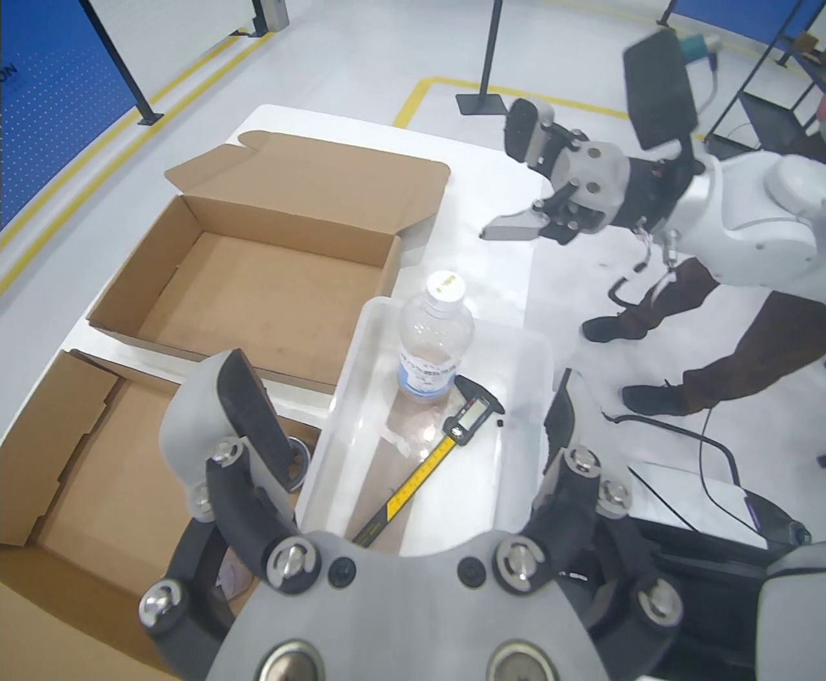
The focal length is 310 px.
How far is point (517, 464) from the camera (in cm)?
31.5
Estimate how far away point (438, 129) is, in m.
1.839
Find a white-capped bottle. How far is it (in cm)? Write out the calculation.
Location: (437, 322)
Endpoints: (400, 334), (472, 337)
Apparent size = √((472 − 400)² + (337 − 334)²) = 72 px
Physical size ≈ 6.1 cm
Depth = focal length × physical size / apparent size = 310 × 6.1 / 72 = 26.3 cm
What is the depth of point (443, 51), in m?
2.273
